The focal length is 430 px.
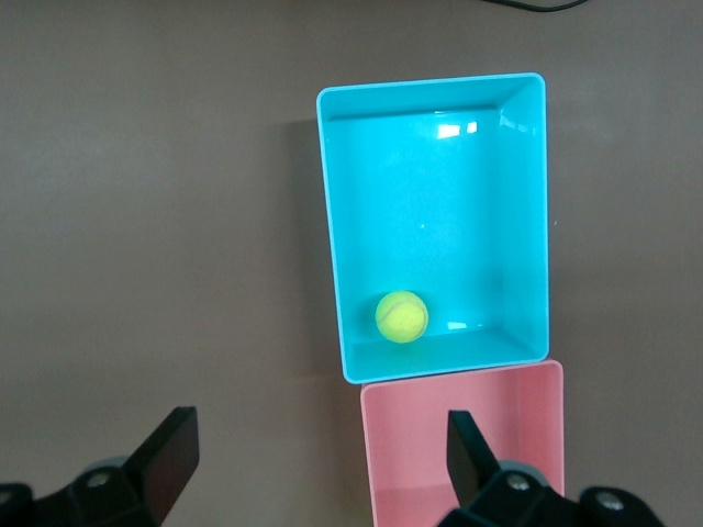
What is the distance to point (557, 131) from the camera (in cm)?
54.7

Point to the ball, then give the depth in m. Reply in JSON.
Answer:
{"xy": [400, 316], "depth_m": 0.508}

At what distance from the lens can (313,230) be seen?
545mm

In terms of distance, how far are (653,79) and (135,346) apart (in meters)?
0.756

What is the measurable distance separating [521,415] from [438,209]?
0.314m

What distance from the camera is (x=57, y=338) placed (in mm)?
542

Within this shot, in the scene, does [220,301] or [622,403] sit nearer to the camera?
[220,301]

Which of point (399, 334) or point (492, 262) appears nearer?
point (399, 334)

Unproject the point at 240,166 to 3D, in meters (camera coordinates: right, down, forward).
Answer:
(-0.142, -0.123, 0.526)

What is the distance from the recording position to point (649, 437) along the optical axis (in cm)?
62.5

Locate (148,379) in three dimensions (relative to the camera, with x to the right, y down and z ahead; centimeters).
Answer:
(-27.2, 15.1, 55.9)

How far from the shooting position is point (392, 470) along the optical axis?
0.602 m

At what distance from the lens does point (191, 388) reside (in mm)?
565

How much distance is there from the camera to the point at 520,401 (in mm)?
594

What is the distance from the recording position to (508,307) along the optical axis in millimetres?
565

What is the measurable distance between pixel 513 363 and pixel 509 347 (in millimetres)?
42

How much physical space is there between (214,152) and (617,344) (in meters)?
0.606

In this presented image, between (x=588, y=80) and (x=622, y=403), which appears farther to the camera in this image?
(x=622, y=403)
